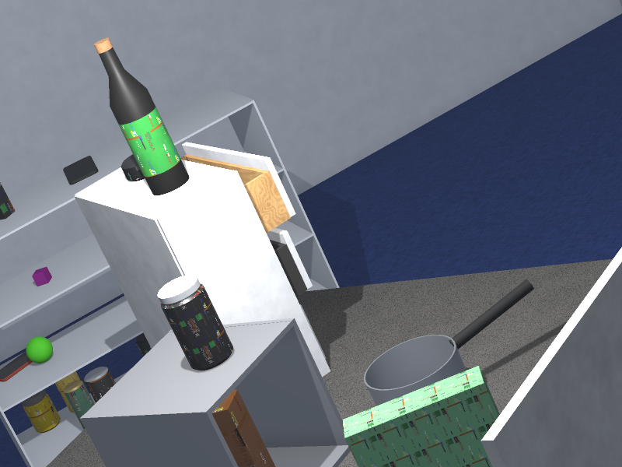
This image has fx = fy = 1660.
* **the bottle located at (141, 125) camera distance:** 304 centimetres
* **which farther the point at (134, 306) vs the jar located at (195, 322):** the point at (134, 306)
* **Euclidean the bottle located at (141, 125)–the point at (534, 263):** 213 centimetres
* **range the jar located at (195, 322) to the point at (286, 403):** 28 centimetres
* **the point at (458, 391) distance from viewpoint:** 254 centimetres
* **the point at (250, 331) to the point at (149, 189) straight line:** 47 centimetres
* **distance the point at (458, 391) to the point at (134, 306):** 102 centimetres
